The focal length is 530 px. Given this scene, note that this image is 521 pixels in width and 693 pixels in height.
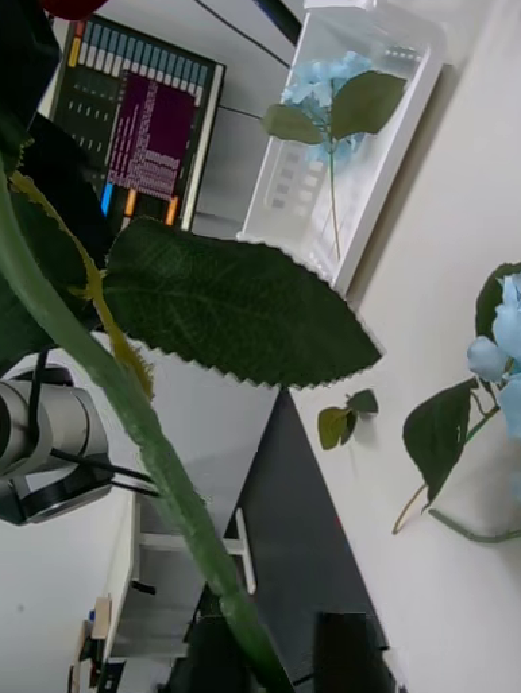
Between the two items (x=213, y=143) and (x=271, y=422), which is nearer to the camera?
(x=213, y=143)

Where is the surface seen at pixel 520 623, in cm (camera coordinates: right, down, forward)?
(18.6, 19.9, 36.5)

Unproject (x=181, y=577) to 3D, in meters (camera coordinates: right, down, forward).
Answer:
(-0.563, 1.655, 3.728)

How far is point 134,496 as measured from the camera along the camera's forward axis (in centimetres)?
317.6

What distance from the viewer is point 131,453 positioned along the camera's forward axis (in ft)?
9.977

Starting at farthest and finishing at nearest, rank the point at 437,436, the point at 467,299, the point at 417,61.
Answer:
the point at 417,61 > the point at 467,299 > the point at 437,436

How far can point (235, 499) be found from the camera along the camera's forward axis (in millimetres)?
3445

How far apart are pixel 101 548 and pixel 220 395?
1.343 meters

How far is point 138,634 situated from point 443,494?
13.690 feet

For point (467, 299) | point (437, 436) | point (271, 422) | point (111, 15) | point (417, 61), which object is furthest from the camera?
point (271, 422)

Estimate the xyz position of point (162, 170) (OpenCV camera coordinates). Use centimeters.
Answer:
(-38.4, -69.2, 211.9)

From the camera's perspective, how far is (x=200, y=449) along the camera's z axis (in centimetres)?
315.5

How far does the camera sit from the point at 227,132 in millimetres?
2231

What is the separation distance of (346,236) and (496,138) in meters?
0.282

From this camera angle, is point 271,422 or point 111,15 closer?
point 111,15

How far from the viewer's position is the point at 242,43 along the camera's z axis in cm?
211.0

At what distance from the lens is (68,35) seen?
1938 mm

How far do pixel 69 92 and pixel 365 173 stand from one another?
1.666 meters

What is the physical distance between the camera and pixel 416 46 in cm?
58.4

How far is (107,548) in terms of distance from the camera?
3.373m

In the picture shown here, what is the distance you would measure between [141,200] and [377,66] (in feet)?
5.058

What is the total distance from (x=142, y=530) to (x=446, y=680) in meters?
3.204

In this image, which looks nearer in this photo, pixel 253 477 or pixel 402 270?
pixel 402 270
